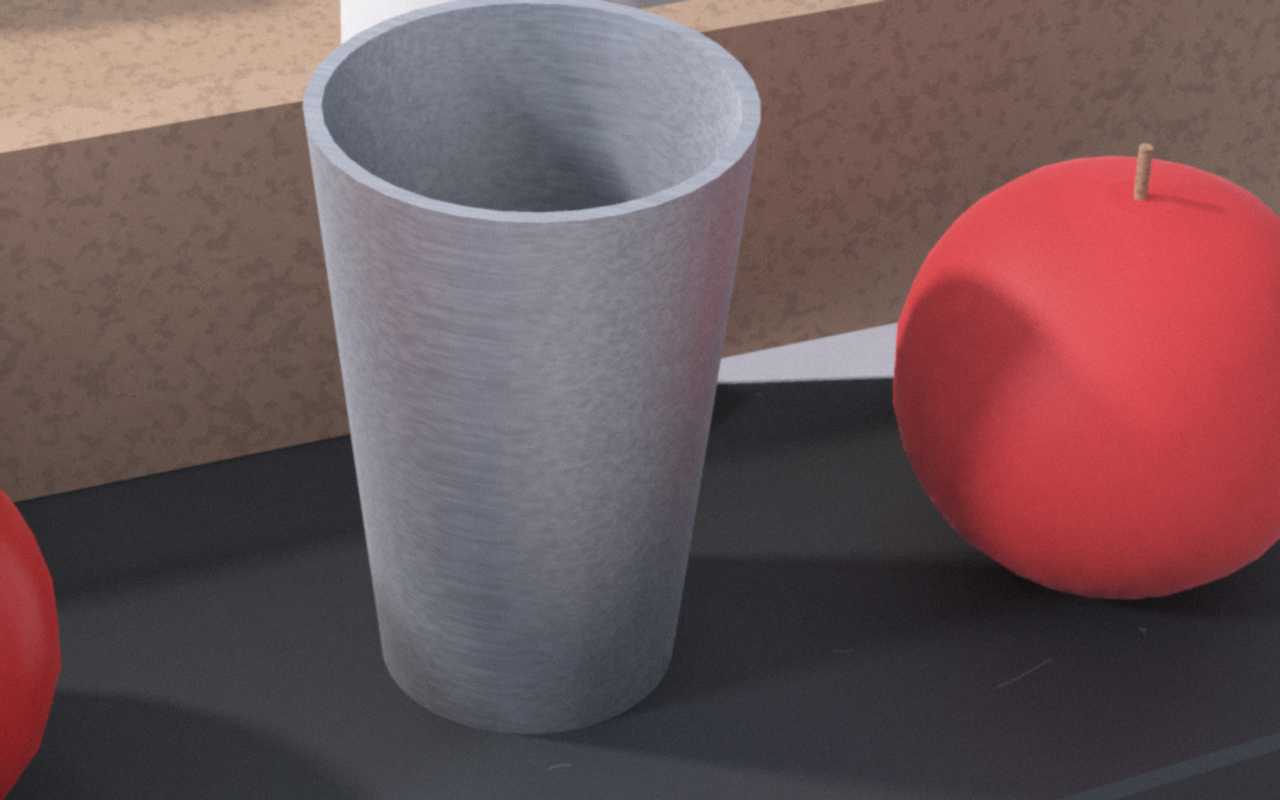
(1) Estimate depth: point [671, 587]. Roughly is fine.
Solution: 65 cm
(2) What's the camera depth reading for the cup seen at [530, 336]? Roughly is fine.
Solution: 59 cm
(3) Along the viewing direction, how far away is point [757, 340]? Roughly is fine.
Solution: 75 cm
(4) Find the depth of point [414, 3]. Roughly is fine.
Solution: 74 cm
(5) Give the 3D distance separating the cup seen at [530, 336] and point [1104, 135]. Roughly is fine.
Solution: 20 cm
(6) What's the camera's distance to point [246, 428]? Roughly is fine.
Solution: 71 cm
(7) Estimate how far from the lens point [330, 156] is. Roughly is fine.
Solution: 60 cm
